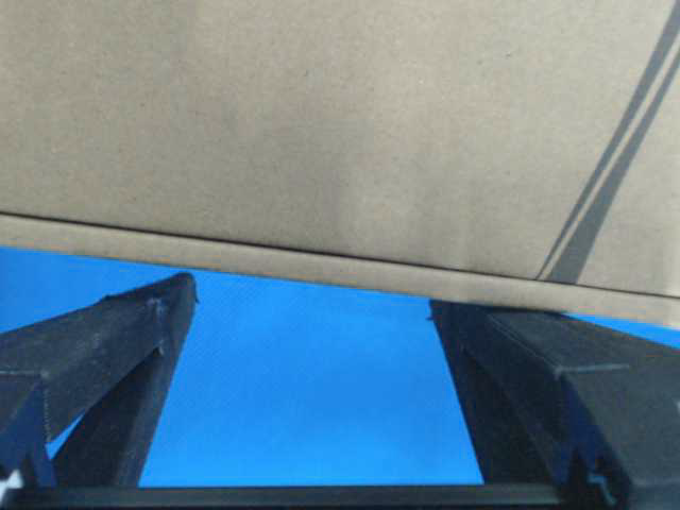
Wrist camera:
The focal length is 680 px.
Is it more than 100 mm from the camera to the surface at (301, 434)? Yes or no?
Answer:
yes
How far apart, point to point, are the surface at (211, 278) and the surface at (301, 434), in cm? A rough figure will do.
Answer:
about 6 cm
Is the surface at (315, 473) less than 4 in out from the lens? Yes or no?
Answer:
no
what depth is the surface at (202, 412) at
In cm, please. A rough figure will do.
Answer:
about 23 cm
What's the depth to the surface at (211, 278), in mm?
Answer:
about 230 mm
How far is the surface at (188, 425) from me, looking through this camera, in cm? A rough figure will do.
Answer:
about 23 cm
